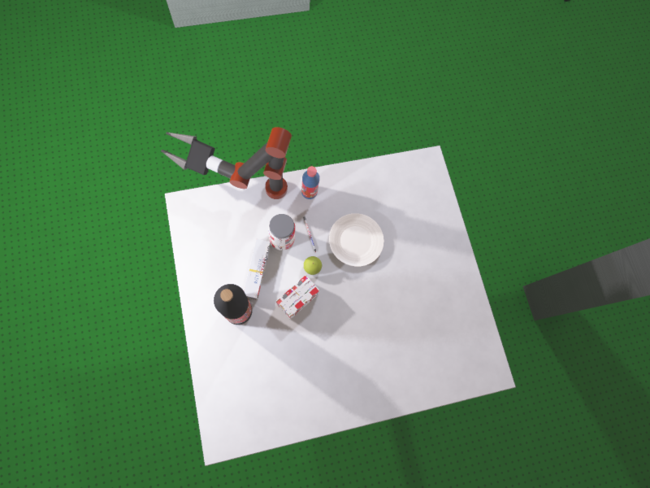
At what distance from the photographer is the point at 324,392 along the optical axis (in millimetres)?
1446

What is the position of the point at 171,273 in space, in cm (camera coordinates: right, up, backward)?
(-80.2, -15.5, -245.1)

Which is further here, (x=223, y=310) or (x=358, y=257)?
(x=358, y=257)

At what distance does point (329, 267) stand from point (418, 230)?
335mm

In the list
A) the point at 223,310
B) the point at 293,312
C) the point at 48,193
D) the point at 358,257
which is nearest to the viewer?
the point at 223,310

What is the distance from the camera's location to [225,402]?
1.42 metres

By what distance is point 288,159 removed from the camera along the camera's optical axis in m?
2.68

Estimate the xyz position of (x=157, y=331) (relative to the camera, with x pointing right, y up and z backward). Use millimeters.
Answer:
(-848, -442, -2367)

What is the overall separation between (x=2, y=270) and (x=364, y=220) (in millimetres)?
1959

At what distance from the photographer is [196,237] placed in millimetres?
1545

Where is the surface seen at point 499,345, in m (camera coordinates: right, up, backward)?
(0.569, -0.330, -1.528)

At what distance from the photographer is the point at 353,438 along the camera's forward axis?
7.556 ft

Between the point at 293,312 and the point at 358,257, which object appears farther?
the point at 358,257

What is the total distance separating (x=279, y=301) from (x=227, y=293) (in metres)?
0.27

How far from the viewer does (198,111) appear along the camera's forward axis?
271.5cm

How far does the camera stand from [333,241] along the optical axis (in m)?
1.56

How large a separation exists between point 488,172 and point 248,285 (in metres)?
1.84

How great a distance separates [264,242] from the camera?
1.52 meters

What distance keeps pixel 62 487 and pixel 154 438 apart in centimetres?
44.5

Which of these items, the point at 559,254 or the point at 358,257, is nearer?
the point at 358,257

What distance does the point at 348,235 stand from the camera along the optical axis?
158.5 cm

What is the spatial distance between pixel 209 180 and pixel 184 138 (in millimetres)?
1180

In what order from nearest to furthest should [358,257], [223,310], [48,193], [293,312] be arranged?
[223,310] < [293,312] < [358,257] < [48,193]
